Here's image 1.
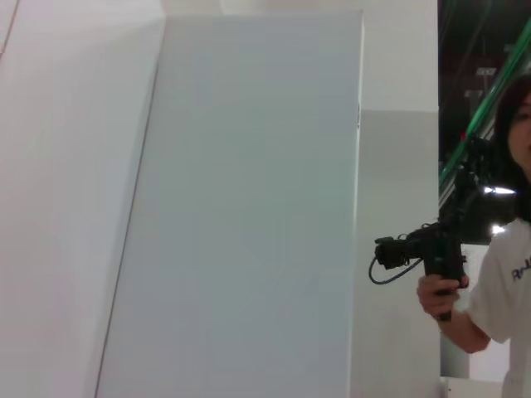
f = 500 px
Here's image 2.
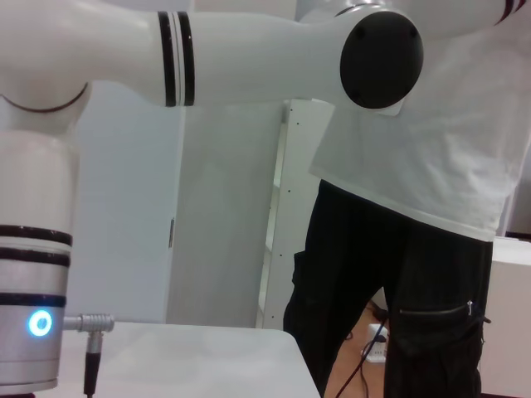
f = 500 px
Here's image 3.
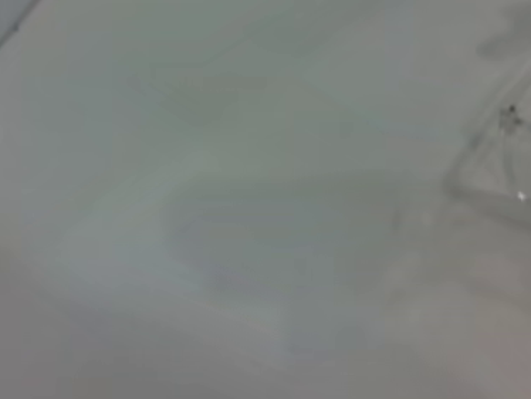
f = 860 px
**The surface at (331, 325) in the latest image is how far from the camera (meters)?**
0.355

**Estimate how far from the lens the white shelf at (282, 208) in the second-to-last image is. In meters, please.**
1.707

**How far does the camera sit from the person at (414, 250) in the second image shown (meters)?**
0.920

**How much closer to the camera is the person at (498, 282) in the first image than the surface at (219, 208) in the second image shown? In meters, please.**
0.760

